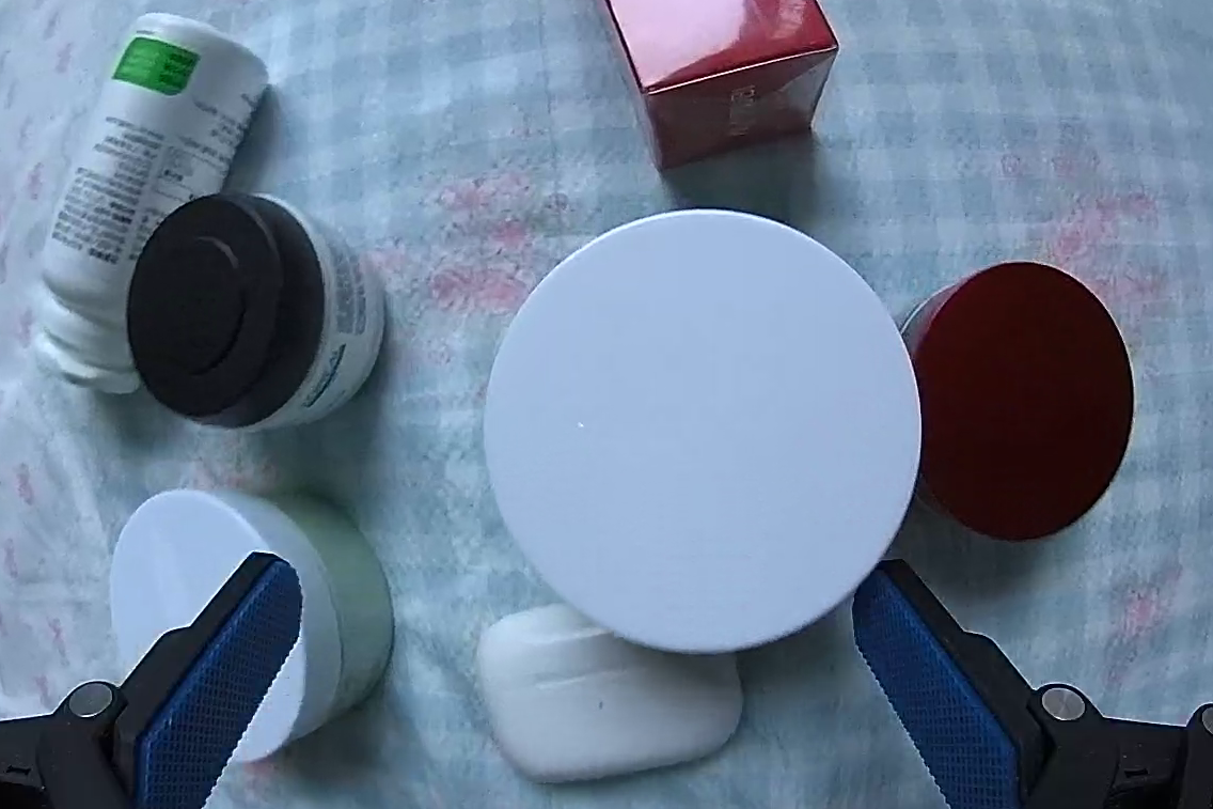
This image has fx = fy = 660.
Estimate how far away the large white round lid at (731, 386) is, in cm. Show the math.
Physical size ≈ 6.4 cm
Edges: (576, 609), (828, 250)
Size in pixels = √((828 − 576)² + (609 − 250)²) = 439 px
Distance = focal length × physical size ÷ size in pixels = 660 × 6.4 ÷ 439 = 9.6 cm
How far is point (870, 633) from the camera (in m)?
0.104
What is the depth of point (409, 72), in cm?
16.7
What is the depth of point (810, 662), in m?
0.140
